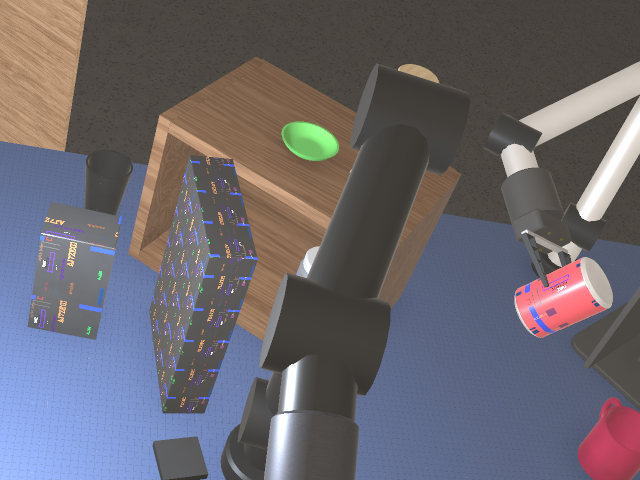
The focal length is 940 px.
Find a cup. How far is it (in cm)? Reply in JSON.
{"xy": [106, 188], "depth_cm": 134.8}
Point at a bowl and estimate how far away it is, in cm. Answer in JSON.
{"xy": [310, 141], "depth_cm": 127.1}
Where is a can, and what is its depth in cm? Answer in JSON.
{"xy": [563, 297], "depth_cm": 122.2}
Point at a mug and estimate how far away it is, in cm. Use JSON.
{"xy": [606, 450], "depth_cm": 128.7}
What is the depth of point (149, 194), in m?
1.297
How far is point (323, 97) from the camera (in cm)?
137.2
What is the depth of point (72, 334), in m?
1.232
